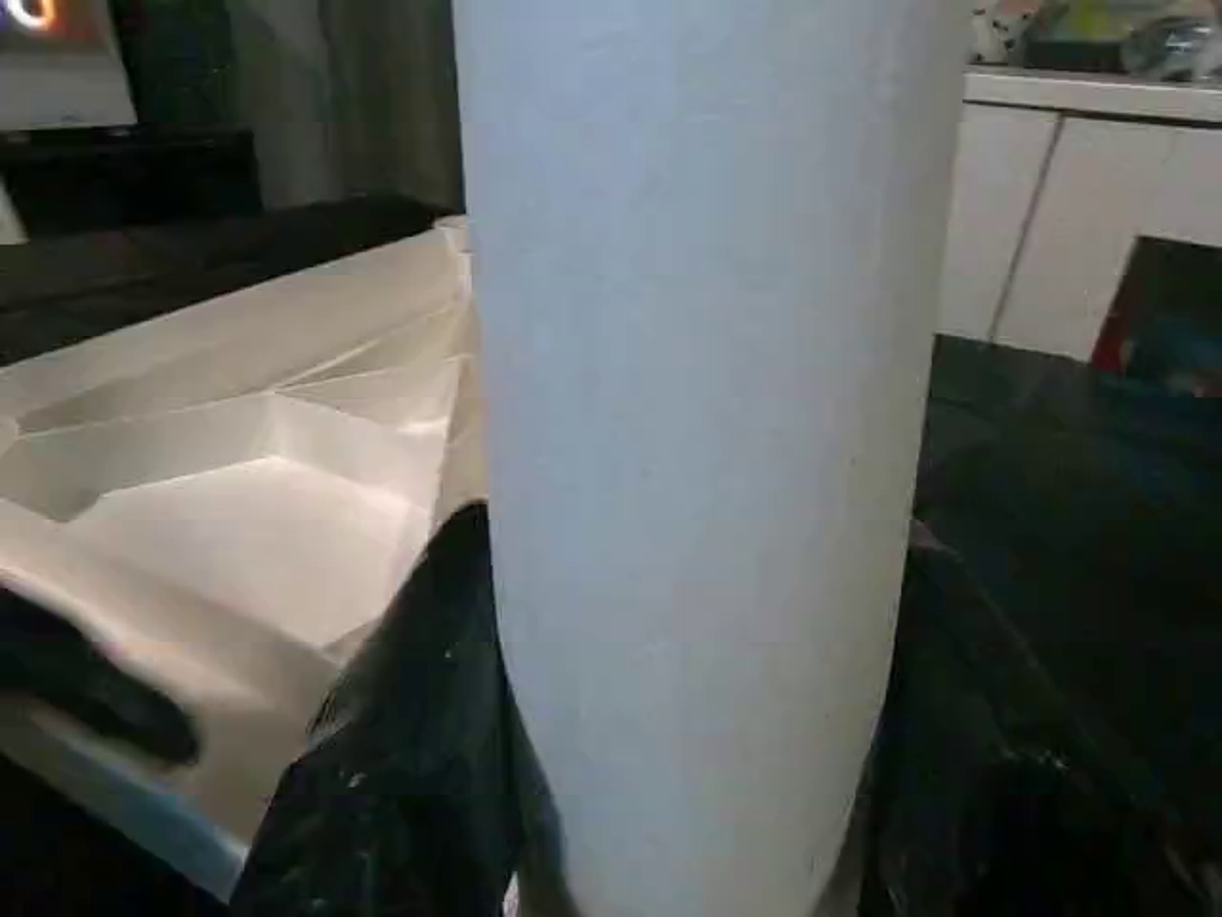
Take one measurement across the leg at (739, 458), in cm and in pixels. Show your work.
Physical size ≈ 3.9 cm
Edge pixels: (489, 458), (917, 458)
Size in pixels = 917 - 489 = 428 px
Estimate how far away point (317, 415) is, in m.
0.343
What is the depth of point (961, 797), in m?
0.063
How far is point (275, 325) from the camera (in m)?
0.453
